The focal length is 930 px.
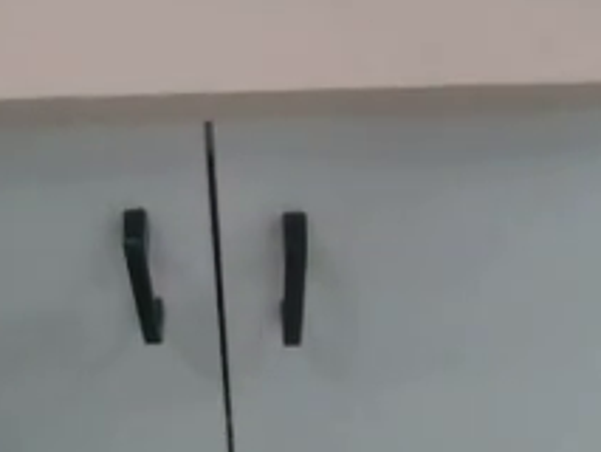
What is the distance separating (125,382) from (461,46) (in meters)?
0.339

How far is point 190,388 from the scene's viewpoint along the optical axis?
643 millimetres

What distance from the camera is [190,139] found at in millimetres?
452

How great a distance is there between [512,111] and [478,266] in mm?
131

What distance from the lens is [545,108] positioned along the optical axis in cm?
43.1

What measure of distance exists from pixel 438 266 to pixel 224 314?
0.134 metres

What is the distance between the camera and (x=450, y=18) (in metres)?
0.450

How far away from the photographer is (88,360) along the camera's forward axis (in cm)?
61.3

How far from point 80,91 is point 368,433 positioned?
15.53 inches

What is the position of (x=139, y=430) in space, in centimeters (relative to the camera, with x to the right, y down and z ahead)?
(-12.0, 15.1, 68.8)

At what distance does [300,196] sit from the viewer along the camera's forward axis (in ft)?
1.612

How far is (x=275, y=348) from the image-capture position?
1.982ft

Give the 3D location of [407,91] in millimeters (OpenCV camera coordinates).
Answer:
(49, -62, 425)

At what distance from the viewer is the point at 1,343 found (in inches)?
23.41

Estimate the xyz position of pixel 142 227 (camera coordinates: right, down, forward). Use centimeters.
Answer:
(-8.5, 0.0, 48.9)

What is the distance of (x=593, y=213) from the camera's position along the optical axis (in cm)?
51.7
